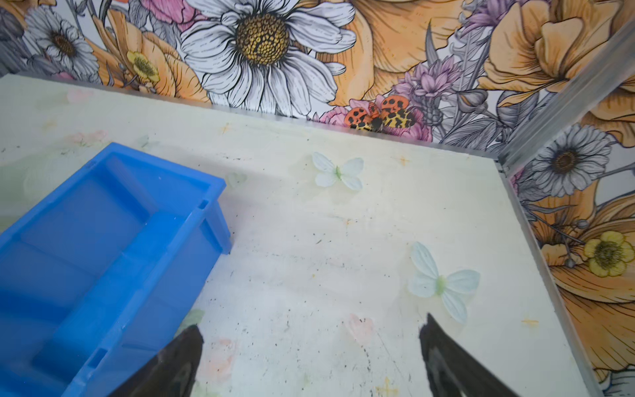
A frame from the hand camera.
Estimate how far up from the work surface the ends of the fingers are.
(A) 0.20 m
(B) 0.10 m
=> (A)
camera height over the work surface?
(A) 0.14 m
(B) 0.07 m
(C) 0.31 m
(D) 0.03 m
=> (C)
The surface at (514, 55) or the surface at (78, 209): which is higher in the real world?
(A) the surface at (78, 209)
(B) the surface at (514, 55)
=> (B)
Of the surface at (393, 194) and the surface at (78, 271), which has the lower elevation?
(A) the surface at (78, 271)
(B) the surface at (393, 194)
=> (B)
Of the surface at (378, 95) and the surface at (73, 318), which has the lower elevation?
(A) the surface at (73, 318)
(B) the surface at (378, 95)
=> (A)
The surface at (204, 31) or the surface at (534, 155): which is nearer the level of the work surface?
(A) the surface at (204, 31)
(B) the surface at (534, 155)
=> (B)
